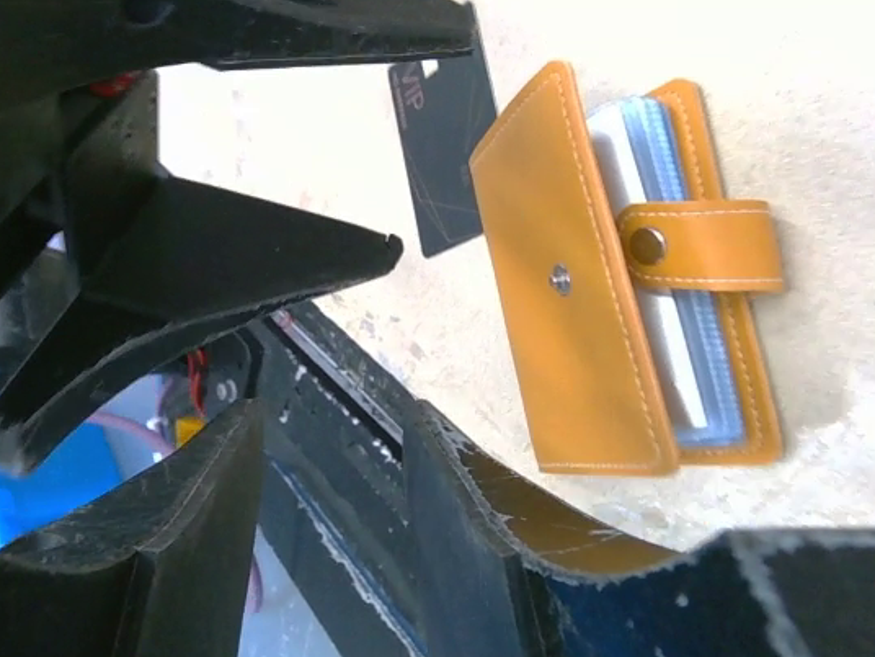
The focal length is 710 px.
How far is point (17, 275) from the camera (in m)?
0.180
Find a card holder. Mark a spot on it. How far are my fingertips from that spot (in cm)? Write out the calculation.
Where the fingertips would meet: at (329, 421), depth ≈ 14.8 cm
Card holder: at (577, 257), depth ≈ 18.1 cm
Ahead = object depth − fingertip depth = 18.1 − 14.8 = 3.3 cm
Right of the fingertips ≈ 6.3 cm
Down from the fingertips ≈ -3.6 cm
Total distance = √(ahead² + right² + down²) = √(3.3² + 6.3² + (-3.6)²) = 8.0 cm
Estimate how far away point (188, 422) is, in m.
0.494
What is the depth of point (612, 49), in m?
0.212
